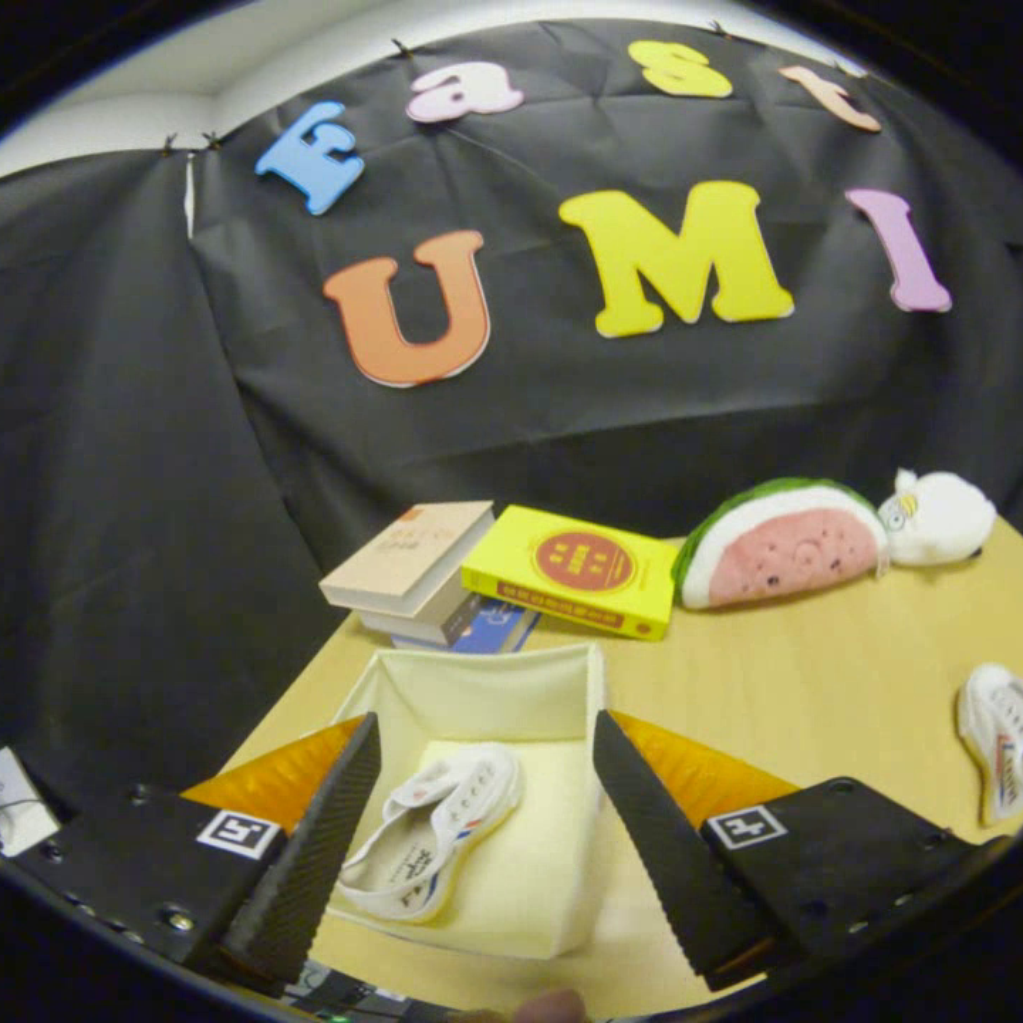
How long is the yellow book at (574,569) in actual size?
A: 10 inches B: 6 inches
=> A
From the yellow book at (574,569), how far is the storage box at (489,682)?
A: 5 inches B: 39 inches C: 20 inches D: 10 inches
=> D
What's the z-distance of the beige book at (411,554) from the camera?
A: 25 inches B: 15 inches
=> A
